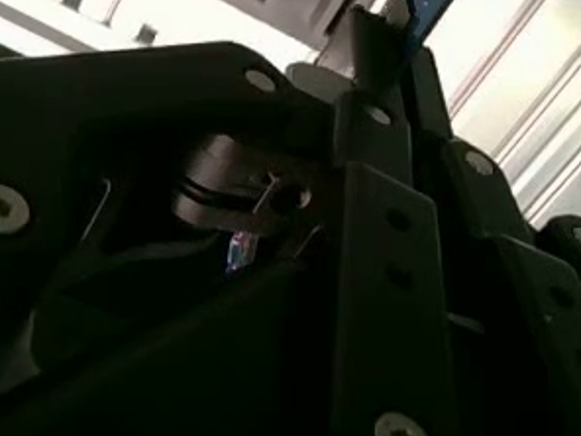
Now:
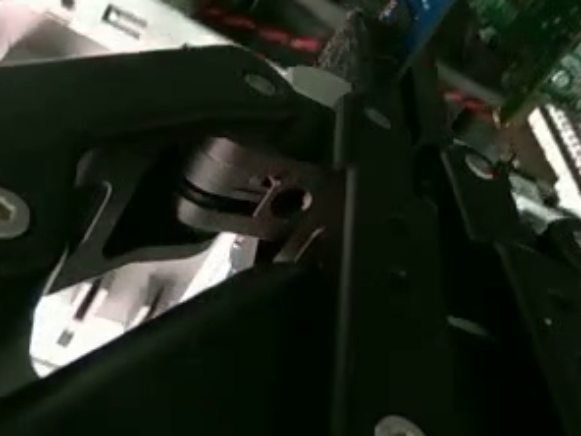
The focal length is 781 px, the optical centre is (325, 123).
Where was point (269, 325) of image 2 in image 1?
on the gripper
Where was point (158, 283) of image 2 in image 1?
out of view
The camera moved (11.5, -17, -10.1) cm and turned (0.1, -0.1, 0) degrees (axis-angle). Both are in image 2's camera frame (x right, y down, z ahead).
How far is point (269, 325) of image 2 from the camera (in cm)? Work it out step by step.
Same point in image 1: it moves with the camera, so can't triangulate
Depth ≈ 8.1 cm
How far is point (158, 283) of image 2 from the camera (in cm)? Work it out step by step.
Same point in image 1: out of view, so can't triangulate
Depth ≈ 46.0 cm
